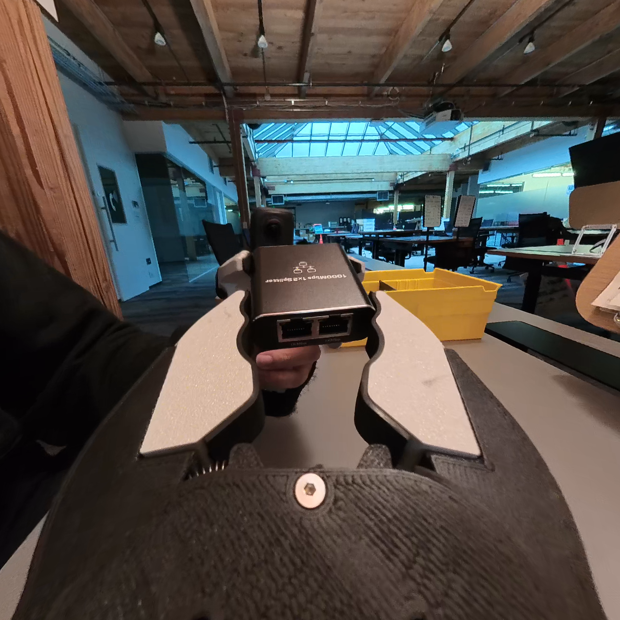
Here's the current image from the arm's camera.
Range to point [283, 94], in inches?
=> About 179 inches
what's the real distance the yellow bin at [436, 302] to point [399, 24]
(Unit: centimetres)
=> About 480 centimetres
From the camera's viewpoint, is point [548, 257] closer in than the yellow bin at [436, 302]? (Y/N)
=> N
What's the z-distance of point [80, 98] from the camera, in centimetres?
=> About 352 centimetres
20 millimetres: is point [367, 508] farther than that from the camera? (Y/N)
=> Y
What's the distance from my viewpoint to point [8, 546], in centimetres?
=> About 23 centimetres
